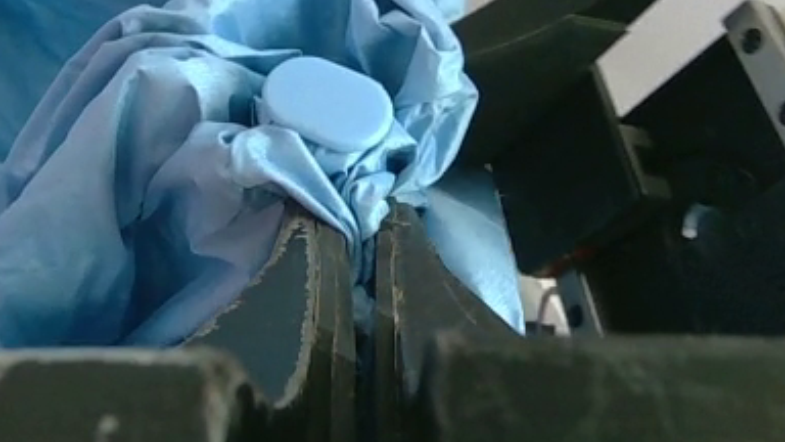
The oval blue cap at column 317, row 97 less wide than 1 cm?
No
